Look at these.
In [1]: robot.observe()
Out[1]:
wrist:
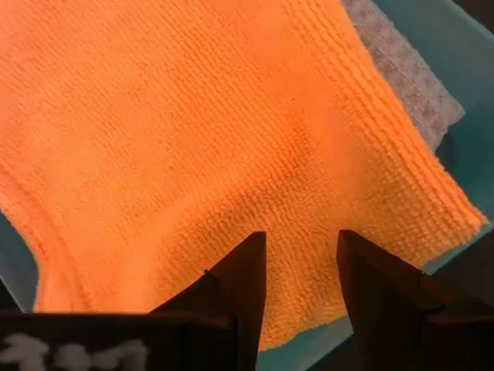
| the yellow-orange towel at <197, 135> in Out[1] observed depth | 11.8cm. |
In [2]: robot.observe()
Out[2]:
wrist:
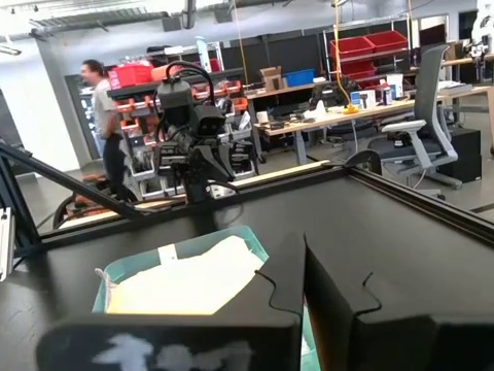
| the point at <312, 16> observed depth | 415.4cm. |
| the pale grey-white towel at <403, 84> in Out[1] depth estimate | 11.4cm. |
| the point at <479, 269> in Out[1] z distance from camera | 14.5cm. |
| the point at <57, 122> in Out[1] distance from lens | 13.4cm. |
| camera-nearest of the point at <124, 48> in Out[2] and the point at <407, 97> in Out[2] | The point at <407, 97> in Out[2]. |
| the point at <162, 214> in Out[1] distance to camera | 12.3cm. |
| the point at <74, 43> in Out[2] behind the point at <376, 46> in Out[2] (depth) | 100.1cm. |
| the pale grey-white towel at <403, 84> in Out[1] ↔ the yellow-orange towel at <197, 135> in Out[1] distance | 7.5cm. |
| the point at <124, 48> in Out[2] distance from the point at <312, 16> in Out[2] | 244.8cm. |
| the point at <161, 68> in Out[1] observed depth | 12.2cm. |
